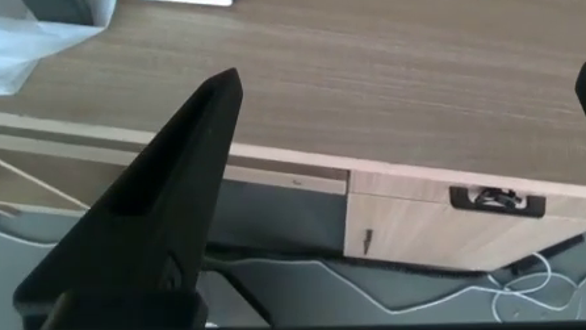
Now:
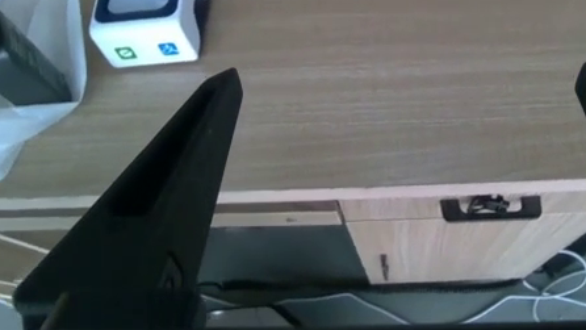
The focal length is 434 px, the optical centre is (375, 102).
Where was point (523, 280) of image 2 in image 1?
[488, 274]
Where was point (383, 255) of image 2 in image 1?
[369, 230]
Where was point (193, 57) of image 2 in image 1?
[228, 2]
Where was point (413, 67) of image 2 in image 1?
[447, 52]
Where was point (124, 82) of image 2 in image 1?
[152, 15]
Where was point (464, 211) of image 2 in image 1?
[472, 200]
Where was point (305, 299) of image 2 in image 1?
[274, 260]
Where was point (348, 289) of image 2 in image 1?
[318, 257]
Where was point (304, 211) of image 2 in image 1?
[312, 175]
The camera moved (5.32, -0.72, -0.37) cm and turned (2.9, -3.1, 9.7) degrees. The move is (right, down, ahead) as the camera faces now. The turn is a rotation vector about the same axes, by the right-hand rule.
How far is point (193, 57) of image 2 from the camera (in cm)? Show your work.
In image 1: (228, 2)
Lens distortion: small
Without the rotation = (228, 2) rotated by (-2.9, 3.1, -9.7) degrees = (242, 50)
Shift in x = 242 - 193 = 49 px
Pixels from centre = 242 - 375 = -133 px
Depth = (focal length × move right - pixels from centre × move ahead) / shift = (434 × 5.32 - (-133) × (-0.37)) / 49 = (2308.88 - 49.21) / 49 = 2259.67 / 49 = 46.1 cm
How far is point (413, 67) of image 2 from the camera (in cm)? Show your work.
In image 1: (447, 52)
Lens distortion: small
Without the rotation = (447, 52) rotated by (-2.9, 3.1, -9.7) degrees = (463, 60)
Shift in x = 463 - 413 = 50 px
Pixels from centre = 463 - 375 = 88 px
Depth = (focal length × move right - pixels from centre × move ahead) / shift = (434 × 5.32 - 88 × (-0.37)) / 50 = (2308.88 - (-32.56)) / 50 = 2341.44 / 50 = 46.8 cm
